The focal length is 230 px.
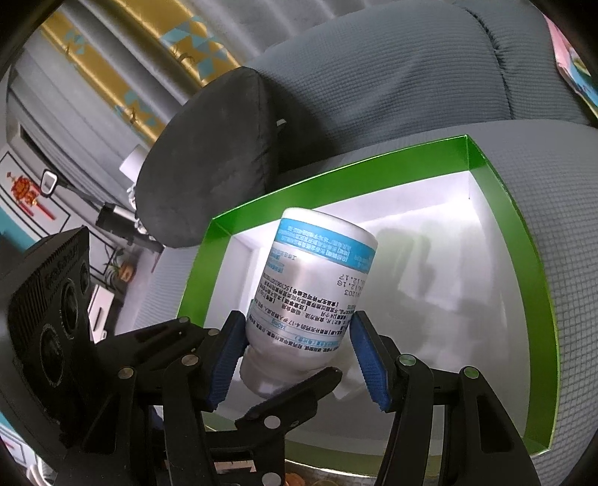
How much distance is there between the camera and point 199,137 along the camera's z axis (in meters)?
0.277

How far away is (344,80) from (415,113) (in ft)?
0.375

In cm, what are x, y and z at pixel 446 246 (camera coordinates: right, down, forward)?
(11.6, -0.8, 15.2)

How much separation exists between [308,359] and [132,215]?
52.86 inches

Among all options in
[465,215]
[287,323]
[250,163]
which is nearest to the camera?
[287,323]

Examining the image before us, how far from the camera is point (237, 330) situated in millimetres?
101

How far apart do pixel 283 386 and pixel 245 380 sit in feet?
0.068

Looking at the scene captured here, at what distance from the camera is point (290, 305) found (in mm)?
94

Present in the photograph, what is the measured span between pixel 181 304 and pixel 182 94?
2.748ft

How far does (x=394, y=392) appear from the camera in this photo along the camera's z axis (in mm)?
63

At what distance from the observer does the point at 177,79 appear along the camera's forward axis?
58.0 cm

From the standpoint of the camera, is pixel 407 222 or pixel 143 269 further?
pixel 143 269

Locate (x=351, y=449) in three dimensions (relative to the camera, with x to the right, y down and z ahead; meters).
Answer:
(0.038, 0.134, 0.115)

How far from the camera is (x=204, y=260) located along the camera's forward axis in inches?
8.83

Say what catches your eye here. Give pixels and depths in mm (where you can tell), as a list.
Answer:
- white bottle (317, 291): 93 mm
- dark armrest (209, 156): 262 mm
- grey sofa seat (542, 168)
- green-rimmed box (336, 179): 177 mm

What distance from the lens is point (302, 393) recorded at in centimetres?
9.1

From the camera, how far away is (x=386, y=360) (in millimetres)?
74

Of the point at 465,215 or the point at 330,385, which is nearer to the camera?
the point at 330,385
